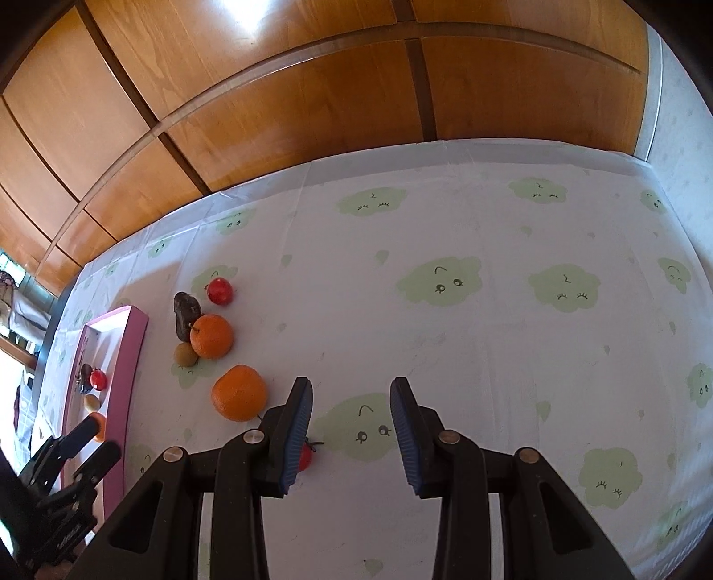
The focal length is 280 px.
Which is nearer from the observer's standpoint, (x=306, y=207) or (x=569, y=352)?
(x=569, y=352)

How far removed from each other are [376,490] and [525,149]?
1.301 ft

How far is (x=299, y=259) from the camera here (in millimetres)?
255

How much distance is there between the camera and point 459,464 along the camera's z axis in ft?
0.208

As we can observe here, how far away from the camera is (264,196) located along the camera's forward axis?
0.329m

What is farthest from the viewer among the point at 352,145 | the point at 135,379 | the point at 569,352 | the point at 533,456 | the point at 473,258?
the point at 352,145

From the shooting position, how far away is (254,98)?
0.270 metres

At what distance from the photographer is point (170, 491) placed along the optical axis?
0.154 ft

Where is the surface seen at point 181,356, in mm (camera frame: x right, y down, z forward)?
(-160, 42, 221)

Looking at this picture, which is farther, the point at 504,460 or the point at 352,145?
the point at 352,145

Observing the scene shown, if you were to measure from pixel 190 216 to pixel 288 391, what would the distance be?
1.172 feet

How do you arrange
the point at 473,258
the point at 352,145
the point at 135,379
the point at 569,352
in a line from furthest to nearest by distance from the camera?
the point at 352,145 → the point at 135,379 → the point at 473,258 → the point at 569,352

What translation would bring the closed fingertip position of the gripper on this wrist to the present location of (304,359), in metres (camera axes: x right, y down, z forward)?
(-0.037, 0.000, 0.075)

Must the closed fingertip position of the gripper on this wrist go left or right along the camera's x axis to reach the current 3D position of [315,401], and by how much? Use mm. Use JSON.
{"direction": "left", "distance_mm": 26}

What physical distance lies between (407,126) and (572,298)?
0.294 m

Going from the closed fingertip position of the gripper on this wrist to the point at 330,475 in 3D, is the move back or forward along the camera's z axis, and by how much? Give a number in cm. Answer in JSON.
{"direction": "forward", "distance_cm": 2.8}

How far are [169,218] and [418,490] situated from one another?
0.547m

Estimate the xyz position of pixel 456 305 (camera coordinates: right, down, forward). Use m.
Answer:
(0.078, -0.004, 0.191)

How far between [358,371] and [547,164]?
0.324 meters

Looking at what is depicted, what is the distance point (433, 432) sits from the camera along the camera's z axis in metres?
0.080

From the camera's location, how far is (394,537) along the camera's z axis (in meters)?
0.126

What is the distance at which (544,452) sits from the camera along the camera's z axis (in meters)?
0.125

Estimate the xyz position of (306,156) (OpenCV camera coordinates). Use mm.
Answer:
(-66, -230, 357)

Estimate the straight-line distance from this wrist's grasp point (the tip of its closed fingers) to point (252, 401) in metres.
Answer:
0.085

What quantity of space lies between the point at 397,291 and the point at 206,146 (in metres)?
0.379

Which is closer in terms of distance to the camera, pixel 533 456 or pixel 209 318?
pixel 533 456

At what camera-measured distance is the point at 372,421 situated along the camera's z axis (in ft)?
0.554
